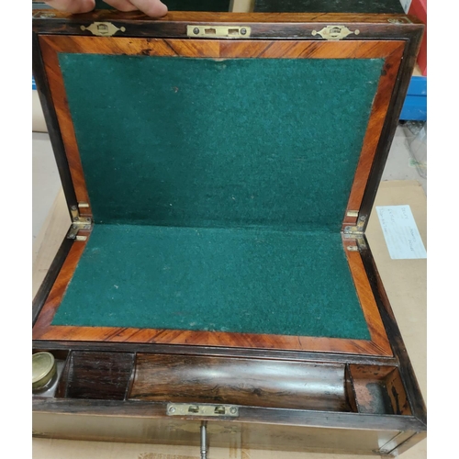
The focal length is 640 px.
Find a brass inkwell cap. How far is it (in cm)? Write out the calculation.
Pixel: (42, 369)
Edges: (38, 389), (46, 352)
Size in the image = √((46 - 38)² + (389 - 352)²) = 38 px
True size ≈ 3.4 cm
Distance = focal length · true size / size in the image = 640 · 3.4 / 38 = 57.3 cm
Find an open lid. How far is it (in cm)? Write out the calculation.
Pixel: (224, 141)
Edges: (48, 117), (381, 163)
Size in the image = √((381 - 48)² + (163 - 117)²) = 336 px
True size ≈ 32.1 cm
Distance = focal length · true size / size in the image = 640 · 32.1 / 336 = 61.1 cm
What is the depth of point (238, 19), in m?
0.559
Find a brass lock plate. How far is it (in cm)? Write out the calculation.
Pixel: (202, 409)
Edges: (167, 408), (238, 411)
Size in the image = √((238 - 167)² + (411 - 408)²) = 71 px
True size ≈ 5.9 cm
Distance = focal length · true size / size in the image = 640 · 5.9 / 71 = 53.2 cm
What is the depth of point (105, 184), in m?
0.667
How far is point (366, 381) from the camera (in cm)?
60.1
